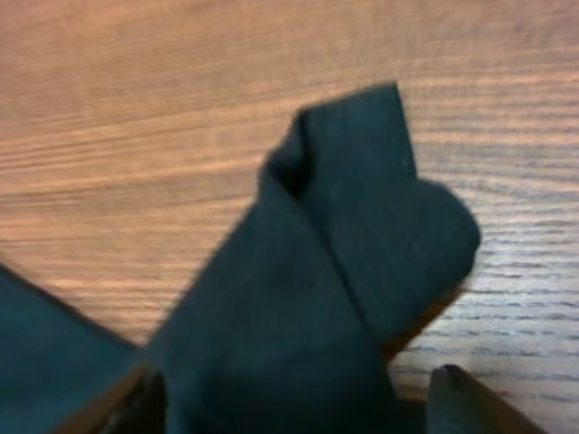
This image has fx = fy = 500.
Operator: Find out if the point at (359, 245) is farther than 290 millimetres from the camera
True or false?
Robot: False
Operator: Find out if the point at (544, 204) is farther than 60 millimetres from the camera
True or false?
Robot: True
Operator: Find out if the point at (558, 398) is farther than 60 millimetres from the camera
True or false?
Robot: True
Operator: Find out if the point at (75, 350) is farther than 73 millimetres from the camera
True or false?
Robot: True
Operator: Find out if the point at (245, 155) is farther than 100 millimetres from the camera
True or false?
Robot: True
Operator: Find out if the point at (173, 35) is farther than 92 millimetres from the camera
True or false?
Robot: True
